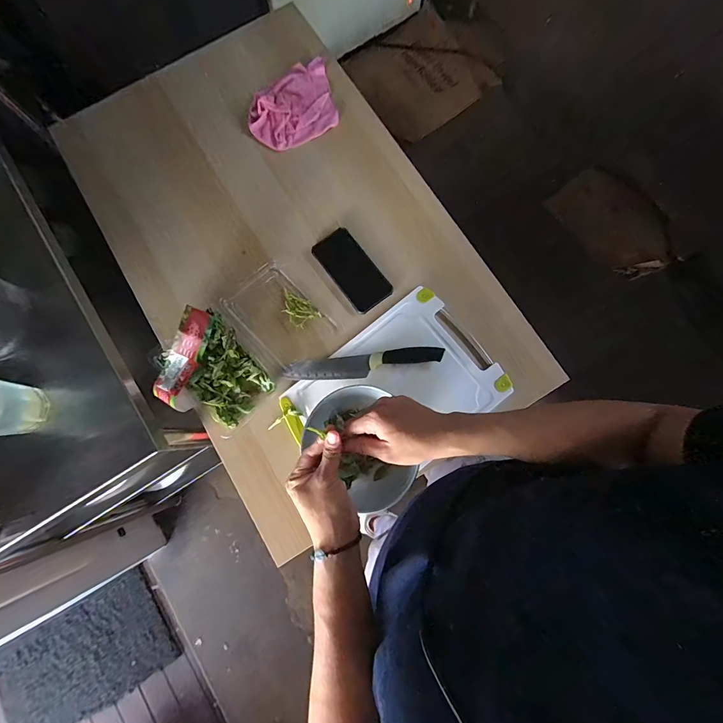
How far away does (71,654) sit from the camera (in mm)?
1270

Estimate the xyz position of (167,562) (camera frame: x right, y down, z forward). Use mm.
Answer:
(-689, 717, 1270)

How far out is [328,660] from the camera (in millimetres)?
334

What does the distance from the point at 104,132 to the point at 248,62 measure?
33.5 centimetres

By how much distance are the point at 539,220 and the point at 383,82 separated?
998 millimetres

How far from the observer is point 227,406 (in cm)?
62.7

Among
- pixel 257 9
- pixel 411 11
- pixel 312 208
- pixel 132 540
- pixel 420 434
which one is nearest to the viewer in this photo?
pixel 420 434

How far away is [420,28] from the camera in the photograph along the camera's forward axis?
1621mm

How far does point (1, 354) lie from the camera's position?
480 mm

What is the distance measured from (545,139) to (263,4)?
112.6cm

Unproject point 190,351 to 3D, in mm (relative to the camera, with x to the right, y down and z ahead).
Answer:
(-285, -16, 596)

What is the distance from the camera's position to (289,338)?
2.133ft

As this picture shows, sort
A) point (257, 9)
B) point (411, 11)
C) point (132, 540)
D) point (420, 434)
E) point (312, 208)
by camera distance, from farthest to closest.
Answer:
point (411, 11), point (257, 9), point (132, 540), point (312, 208), point (420, 434)

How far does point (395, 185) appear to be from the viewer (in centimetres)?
70.9

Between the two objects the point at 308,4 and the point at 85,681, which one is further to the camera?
the point at 308,4

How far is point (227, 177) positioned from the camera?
73.2cm

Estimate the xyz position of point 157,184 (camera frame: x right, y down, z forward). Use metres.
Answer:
(-0.412, -0.358, 0.727)

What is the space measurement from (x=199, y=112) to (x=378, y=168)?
0.409 metres

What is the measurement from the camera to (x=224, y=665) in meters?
1.236

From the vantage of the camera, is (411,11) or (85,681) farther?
(411,11)

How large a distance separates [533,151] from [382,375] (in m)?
1.388

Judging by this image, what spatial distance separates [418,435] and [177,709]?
1.591 meters

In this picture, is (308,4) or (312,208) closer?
(312,208)
